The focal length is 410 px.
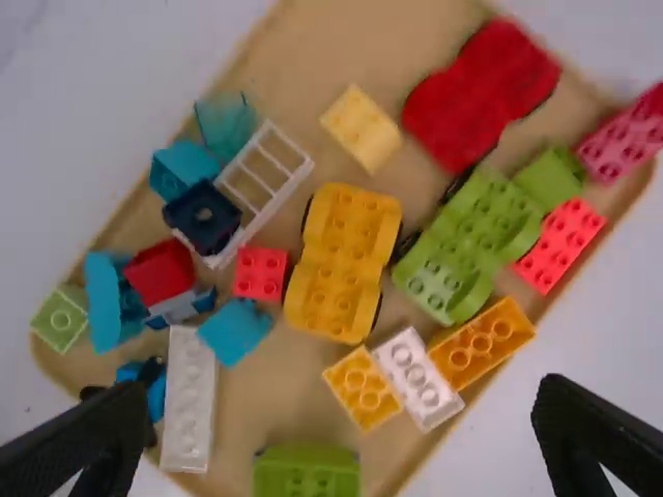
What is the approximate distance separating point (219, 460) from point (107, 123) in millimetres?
252

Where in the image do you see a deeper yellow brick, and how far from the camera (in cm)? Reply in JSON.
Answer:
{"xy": [362, 387], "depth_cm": 25.7}

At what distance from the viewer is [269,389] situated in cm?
28.2

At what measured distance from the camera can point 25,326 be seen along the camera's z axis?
0.954 feet

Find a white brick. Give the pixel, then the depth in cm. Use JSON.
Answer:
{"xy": [418, 379], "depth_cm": 26.7}

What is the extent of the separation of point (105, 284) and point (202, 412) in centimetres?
10.6

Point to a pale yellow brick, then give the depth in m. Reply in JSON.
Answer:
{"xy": [359, 128], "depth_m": 0.259}

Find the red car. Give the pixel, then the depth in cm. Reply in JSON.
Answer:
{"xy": [481, 93], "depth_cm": 24.9}

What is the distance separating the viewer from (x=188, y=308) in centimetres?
26.6

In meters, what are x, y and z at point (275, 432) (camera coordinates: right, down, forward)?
(-0.046, 0.126, 0.283)

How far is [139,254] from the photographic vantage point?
0.882 ft

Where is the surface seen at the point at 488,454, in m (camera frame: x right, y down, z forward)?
(0.103, 0.140, 0.278)

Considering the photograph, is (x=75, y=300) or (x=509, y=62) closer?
(x=509, y=62)

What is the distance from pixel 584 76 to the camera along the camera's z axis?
27.3 centimetres

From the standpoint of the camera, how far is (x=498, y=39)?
0.25m

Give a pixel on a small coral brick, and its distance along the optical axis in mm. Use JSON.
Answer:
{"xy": [260, 275], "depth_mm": 259}

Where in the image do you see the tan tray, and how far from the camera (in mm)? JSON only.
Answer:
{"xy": [362, 41], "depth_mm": 277}

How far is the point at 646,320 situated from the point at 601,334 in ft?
0.11

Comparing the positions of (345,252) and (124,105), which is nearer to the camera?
(345,252)

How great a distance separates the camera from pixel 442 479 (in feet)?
0.92

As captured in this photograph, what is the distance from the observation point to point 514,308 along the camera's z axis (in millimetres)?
253

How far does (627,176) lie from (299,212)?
224mm

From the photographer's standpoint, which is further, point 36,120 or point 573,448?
point 36,120
